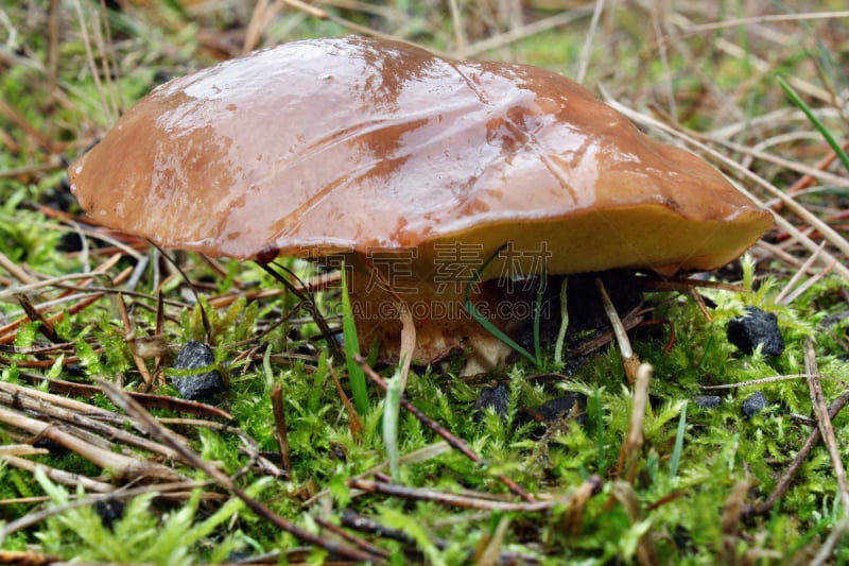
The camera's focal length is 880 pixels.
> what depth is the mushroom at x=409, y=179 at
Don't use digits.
One hundred seven millimetres.
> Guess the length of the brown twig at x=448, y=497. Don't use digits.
Twenty-four millimetres.
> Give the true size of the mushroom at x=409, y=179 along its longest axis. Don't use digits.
Eighty-nine millimetres.
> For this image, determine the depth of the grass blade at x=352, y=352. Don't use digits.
One hundred seventeen millimetres.
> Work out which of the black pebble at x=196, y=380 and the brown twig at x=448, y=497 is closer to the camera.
The brown twig.
